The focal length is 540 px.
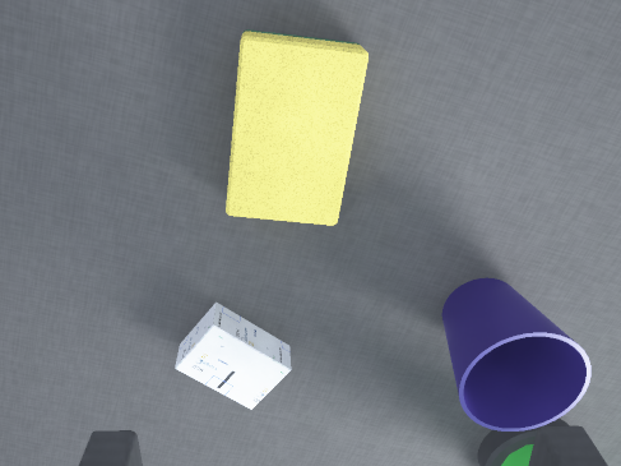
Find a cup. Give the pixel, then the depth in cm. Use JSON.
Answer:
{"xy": [515, 368], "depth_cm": 42.2}

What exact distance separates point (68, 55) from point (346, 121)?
0.177 meters

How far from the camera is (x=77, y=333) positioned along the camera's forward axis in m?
0.422

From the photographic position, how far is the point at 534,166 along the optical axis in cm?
38.3

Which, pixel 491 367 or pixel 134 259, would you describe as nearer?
pixel 134 259

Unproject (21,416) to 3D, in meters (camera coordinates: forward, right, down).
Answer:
(0.459, -0.251, 0.159)

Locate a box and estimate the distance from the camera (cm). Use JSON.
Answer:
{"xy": [233, 356], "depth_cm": 40.6}

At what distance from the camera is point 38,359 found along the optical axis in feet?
1.414

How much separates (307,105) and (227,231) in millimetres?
118

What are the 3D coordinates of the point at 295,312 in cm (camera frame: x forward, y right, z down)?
(42.7, -1.3, 6.2)

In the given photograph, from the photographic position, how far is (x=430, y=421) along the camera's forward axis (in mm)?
496

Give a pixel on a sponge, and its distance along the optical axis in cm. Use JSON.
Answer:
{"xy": [293, 127], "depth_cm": 32.5}

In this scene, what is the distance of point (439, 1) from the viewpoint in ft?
1.067

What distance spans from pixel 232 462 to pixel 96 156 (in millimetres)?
311

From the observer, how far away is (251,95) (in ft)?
1.030

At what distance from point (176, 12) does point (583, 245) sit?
0.334m

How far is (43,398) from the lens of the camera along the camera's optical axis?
0.451 m

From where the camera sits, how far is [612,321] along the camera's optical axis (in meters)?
0.455
